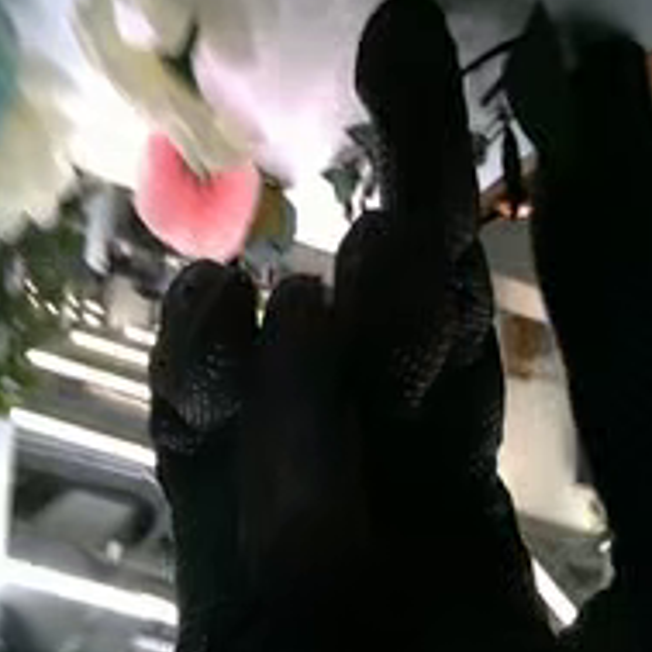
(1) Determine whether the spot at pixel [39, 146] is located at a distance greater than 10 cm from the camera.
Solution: Yes.
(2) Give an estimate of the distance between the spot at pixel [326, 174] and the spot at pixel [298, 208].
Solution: 5.6 cm.
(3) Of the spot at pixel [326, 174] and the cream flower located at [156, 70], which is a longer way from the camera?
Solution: The spot at pixel [326, 174].
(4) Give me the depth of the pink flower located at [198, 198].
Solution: 16.8 cm.
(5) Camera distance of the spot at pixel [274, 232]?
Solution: 22.3 cm.
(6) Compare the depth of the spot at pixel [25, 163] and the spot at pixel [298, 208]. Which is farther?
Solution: The spot at pixel [298, 208].
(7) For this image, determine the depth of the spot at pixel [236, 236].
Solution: 17.9 cm.
